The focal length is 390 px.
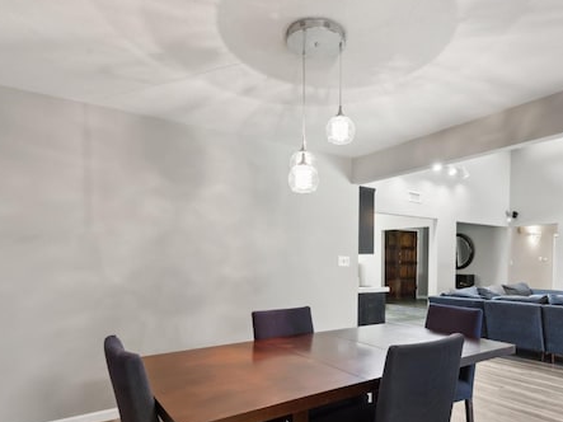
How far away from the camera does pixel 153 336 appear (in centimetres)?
335

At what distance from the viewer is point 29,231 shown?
2.99 m

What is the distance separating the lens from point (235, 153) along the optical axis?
3.85 meters

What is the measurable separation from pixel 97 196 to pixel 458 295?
4719mm

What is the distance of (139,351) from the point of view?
3.31 m

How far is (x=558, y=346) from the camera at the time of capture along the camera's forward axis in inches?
161

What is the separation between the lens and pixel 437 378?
160 cm

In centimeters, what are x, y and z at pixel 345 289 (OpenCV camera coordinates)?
(75, 91, 446)

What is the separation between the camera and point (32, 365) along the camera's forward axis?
2924mm

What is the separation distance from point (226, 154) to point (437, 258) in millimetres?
5608

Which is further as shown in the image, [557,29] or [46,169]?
[46,169]

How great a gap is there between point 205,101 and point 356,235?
2.37m

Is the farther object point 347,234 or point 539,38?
point 347,234

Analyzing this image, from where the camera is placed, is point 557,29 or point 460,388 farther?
point 460,388

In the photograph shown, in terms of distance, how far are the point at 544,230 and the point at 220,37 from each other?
10.2m

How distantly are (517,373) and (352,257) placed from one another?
7.20ft

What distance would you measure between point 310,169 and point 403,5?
904 millimetres

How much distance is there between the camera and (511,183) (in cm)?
897

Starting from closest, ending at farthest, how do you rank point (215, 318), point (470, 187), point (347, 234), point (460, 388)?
1. point (460, 388)
2. point (215, 318)
3. point (347, 234)
4. point (470, 187)

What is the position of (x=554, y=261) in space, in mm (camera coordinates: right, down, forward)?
(5946, 1087, 7844)

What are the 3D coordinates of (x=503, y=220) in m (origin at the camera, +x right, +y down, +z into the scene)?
(5.30, 0.22, 8.78)

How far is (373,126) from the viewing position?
3.42m

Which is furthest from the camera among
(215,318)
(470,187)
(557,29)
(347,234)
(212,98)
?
(470,187)
